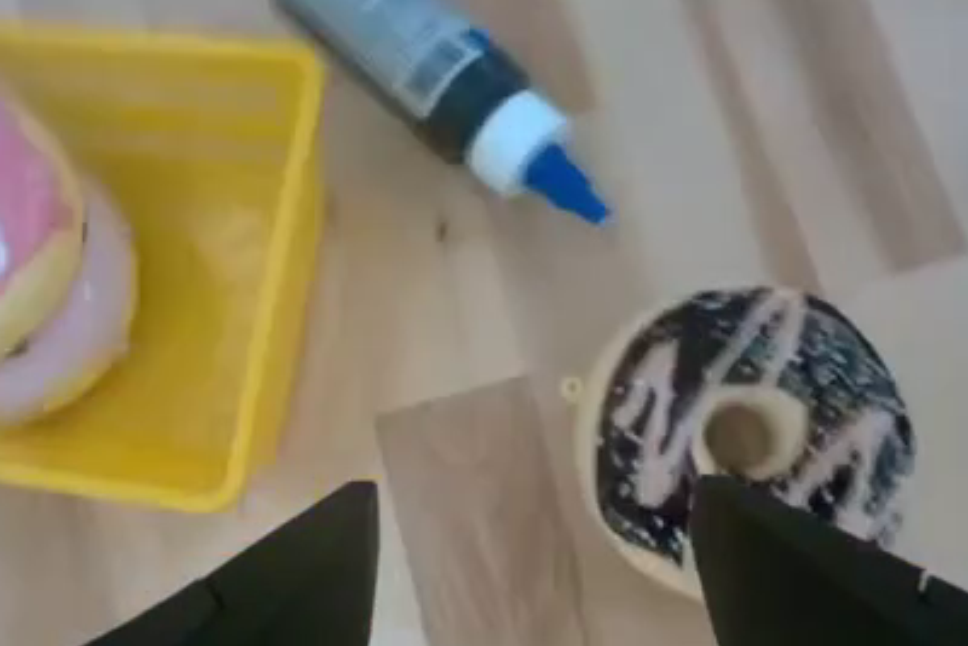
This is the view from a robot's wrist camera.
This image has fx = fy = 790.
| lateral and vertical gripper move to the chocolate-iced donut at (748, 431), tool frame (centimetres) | 5.9 right, 2.6 down |
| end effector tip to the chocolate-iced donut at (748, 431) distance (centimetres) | 10.6 |
